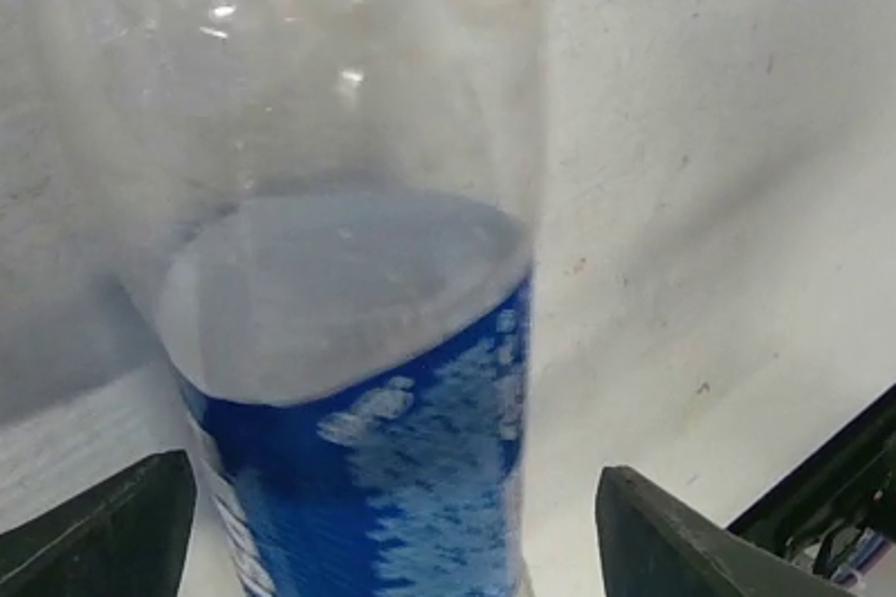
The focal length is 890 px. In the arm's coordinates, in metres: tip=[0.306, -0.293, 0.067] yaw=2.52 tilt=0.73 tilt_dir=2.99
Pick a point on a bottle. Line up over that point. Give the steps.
Bottle: at (360, 438)
Spot straight below the gripper: (390, 479)
Error right in the image ~ -0.007 m
Error up in the image ~ 0.013 m
Image right, in the arm's axes = (cos(yaw), sin(yaw)) = (cos(2.52), sin(2.52)) = (-0.813, 0.582)
Image up, in the arm's axes = (-sin(yaw), cos(yaw)) = (-0.582, -0.813)
Move = error right * image right + error up * image up = -0.007 * (-0.813, 0.582) + 0.013 * (-0.582, -0.813) = (-0.002, -0.015) m
Goal = tip + move = (0.306, -0.293) + (-0.002, -0.015) = (0.304, -0.308) m
Distance to move = sqrt((-0.002)**2 + (-0.015)**2) = 0.015 m
Already lined up (within 0.02 m)? 0.015 < 0.02, so yes
